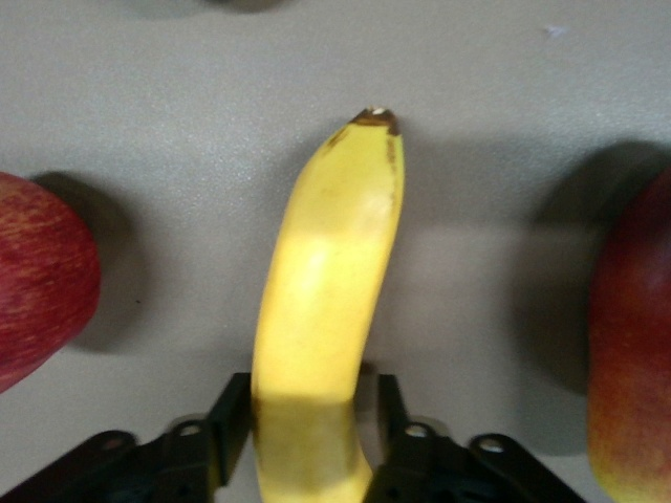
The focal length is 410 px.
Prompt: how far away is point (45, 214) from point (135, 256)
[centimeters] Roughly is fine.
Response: My estimate is 4 centimeters.

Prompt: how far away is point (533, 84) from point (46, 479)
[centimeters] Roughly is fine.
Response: My estimate is 18 centimeters.

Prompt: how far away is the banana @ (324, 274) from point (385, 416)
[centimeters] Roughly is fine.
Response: My estimate is 5 centimeters.

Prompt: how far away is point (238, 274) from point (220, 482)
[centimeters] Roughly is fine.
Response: My estimate is 7 centimeters.

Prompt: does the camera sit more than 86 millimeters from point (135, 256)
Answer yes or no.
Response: Yes.

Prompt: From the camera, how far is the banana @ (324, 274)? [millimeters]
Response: That's 119 millimeters.

